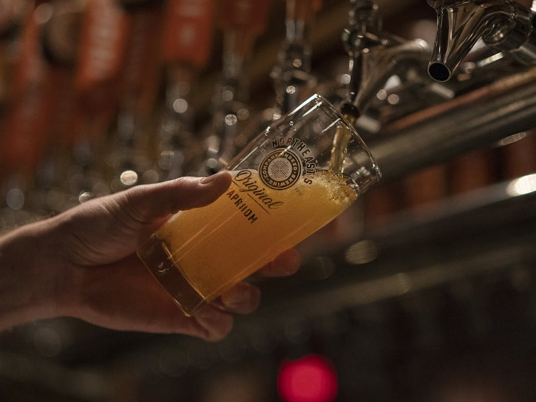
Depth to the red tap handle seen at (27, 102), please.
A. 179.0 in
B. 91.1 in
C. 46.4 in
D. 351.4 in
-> C.
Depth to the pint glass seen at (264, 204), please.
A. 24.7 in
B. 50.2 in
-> A.
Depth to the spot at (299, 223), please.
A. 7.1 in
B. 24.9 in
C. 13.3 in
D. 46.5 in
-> B.
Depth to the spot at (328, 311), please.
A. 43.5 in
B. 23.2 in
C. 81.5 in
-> A.
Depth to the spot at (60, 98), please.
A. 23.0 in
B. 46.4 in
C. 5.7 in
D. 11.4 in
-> B.
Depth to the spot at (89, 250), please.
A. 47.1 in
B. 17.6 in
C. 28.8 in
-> C.
